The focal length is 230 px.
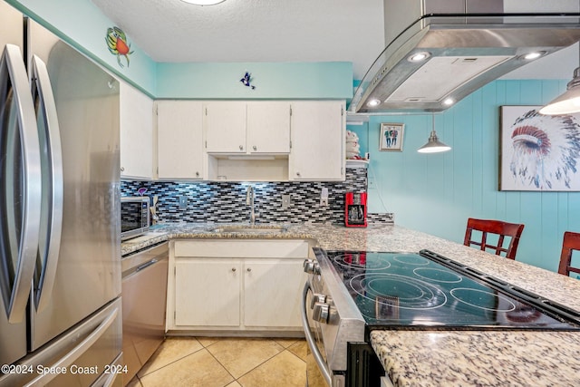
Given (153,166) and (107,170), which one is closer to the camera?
(107,170)

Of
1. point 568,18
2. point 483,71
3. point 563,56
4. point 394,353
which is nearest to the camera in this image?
point 394,353

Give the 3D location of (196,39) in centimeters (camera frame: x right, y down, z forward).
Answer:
(-75, -122, 184)

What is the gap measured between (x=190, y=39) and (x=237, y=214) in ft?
5.15

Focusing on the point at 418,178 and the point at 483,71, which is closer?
the point at 483,71

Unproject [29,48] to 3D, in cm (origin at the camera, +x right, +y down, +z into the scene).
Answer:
(-80, -45, 71)

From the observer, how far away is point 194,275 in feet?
6.09

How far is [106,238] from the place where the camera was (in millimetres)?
1030

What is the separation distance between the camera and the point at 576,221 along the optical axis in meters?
2.37

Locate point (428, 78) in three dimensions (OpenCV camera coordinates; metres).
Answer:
(0.61, -0.51, 1.03)

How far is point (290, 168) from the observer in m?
2.17

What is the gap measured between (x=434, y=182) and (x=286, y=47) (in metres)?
2.01

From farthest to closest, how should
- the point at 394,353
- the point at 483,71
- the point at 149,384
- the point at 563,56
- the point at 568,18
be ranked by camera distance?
the point at 563,56 → the point at 149,384 → the point at 483,71 → the point at 568,18 → the point at 394,353

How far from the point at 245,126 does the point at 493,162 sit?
8.55ft

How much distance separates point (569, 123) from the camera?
2.34 metres

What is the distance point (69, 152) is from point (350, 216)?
1.95 m

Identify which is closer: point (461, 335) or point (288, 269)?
point (461, 335)

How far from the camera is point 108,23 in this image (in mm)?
1623

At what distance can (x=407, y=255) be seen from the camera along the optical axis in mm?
1217

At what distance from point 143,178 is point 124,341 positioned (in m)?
1.25

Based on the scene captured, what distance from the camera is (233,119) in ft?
7.13

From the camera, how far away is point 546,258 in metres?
2.42

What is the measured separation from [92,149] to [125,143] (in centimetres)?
103
